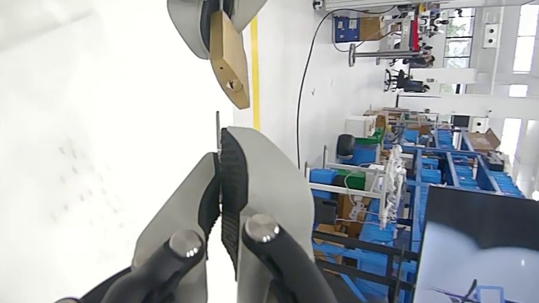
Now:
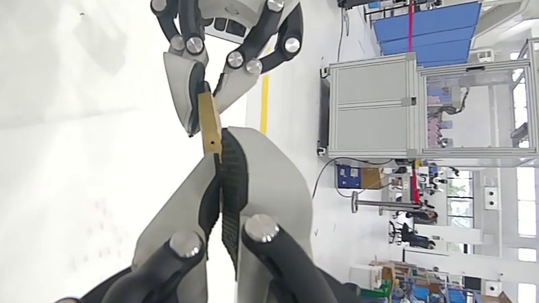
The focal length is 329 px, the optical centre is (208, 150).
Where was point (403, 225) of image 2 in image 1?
[399, 72]
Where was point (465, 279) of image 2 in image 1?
[454, 117]
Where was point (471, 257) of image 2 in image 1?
[462, 96]
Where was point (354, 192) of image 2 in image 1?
[352, 45]
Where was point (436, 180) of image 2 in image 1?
[437, 21]
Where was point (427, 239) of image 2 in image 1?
[422, 83]
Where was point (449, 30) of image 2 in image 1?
out of view
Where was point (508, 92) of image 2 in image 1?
out of view
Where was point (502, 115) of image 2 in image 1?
out of view
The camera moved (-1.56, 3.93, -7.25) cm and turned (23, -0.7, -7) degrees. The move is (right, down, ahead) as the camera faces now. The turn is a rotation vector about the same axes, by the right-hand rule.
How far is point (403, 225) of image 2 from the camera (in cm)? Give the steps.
In image 1: (399, 72)
Lens distortion: small
Corrected for the turn = (399, 72) rotated by (-23, 0.7, 7) degrees = (405, 230)
Parallax in y = 230 - 225 = 5 px, too small to triangulate
Depth: about 675.0 cm
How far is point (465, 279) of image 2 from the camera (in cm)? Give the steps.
In image 1: (454, 117)
Lens distortion: too large to triangulate
Depth: about 608.9 cm
